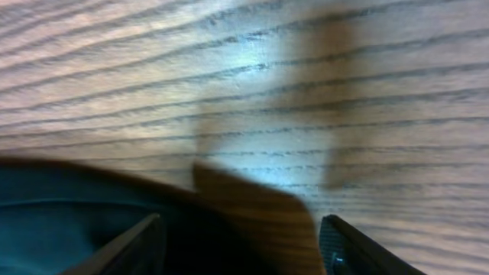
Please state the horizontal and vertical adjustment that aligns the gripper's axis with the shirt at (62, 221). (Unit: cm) left by 10.2, down by 3.0
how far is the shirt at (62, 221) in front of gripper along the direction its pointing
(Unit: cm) 3.3
